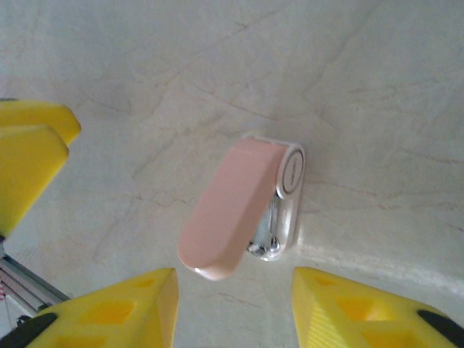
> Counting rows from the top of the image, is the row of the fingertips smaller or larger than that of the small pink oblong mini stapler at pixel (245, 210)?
larger
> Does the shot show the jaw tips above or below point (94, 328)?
above
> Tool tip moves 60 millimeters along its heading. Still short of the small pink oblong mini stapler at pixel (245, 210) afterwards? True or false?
false
